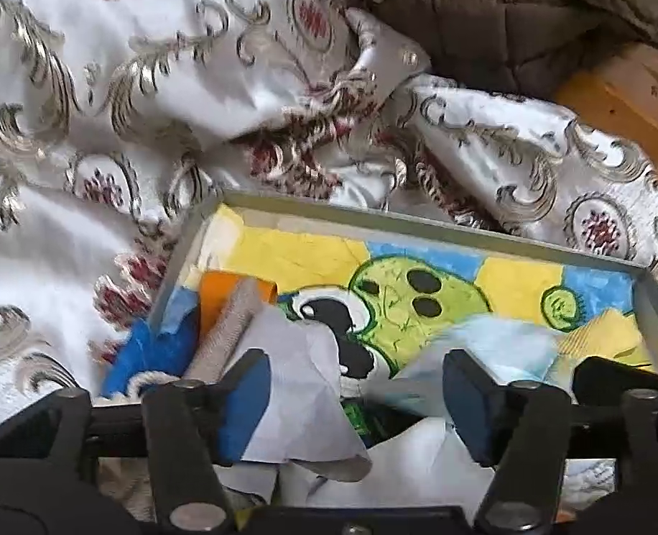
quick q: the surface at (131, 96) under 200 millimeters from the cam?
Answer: No
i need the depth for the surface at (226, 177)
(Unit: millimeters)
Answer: 422 millimeters
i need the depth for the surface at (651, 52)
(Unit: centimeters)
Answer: 49.9 centimeters
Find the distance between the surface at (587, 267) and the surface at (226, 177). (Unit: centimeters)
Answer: 30.3 centimeters
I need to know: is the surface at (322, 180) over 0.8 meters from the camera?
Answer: No
